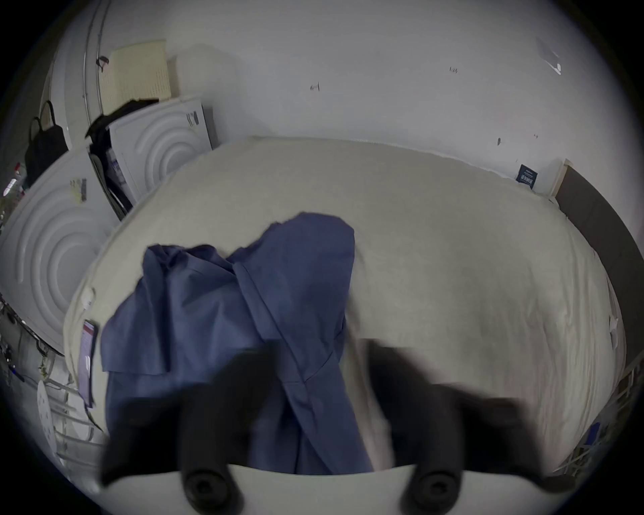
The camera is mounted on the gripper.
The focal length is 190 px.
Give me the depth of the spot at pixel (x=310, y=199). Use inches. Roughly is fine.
14 inches
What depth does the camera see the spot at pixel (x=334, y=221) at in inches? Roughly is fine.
11 inches
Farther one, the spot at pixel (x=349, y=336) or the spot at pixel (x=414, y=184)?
the spot at pixel (x=414, y=184)
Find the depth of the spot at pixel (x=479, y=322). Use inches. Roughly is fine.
7 inches
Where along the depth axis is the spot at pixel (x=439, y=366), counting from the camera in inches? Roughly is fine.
6 inches
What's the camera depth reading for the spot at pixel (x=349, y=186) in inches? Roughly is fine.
16 inches
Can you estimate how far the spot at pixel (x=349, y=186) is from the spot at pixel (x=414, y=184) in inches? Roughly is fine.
7 inches
